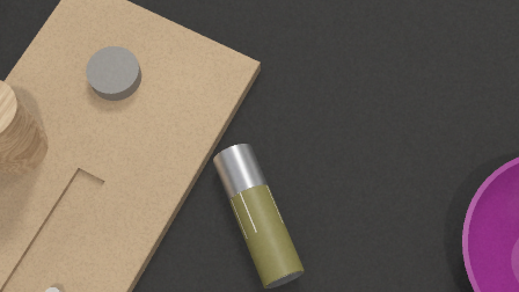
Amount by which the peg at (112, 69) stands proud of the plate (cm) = 1
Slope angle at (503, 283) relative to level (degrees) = 39
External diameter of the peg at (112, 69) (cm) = 3
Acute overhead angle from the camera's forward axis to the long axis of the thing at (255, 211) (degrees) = 18
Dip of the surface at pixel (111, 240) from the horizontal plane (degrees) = 0
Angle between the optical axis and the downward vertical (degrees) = 21
